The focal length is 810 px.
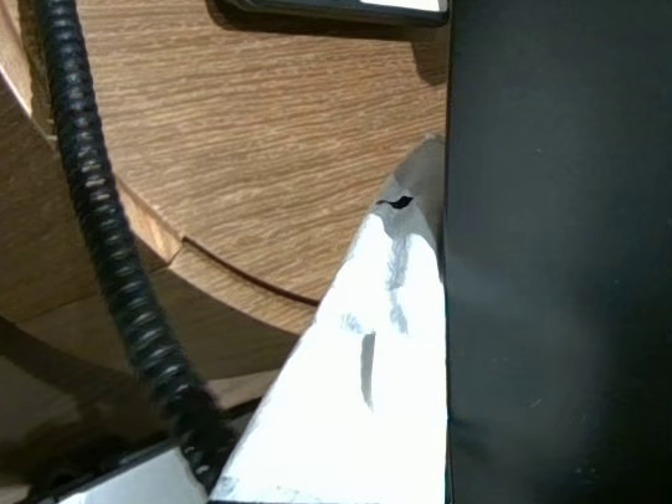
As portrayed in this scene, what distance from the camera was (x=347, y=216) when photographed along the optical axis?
421 mm

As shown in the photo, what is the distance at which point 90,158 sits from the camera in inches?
12.27

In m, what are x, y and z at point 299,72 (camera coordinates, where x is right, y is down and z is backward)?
(-0.017, -0.092, -0.419)

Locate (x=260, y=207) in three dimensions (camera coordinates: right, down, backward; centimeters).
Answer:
(-3.3, -2.1, -38.7)

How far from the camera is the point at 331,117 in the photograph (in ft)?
1.400

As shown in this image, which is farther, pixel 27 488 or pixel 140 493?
pixel 27 488

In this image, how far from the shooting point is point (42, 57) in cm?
33.0

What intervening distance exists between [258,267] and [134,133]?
79mm

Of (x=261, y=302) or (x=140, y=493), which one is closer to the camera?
(x=261, y=302)

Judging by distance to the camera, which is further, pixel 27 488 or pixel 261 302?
pixel 27 488

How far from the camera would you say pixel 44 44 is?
12.82 inches

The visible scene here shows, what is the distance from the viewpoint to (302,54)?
42.2 centimetres

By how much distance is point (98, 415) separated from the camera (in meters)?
0.945

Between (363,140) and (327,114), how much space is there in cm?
2.6

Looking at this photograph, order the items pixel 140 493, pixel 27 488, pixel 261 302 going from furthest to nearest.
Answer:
pixel 27 488, pixel 140 493, pixel 261 302

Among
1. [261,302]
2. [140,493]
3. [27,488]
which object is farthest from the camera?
[27,488]

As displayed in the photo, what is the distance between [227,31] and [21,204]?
0.119 metres

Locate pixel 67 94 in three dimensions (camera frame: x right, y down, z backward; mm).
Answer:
(-96, -58, -318)

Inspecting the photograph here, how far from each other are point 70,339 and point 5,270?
0.050m

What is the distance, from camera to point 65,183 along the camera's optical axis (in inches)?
13.15

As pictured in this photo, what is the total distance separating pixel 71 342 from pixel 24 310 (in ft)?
0.088

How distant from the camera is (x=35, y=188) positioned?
34.6 centimetres

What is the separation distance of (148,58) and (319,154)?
0.314 feet
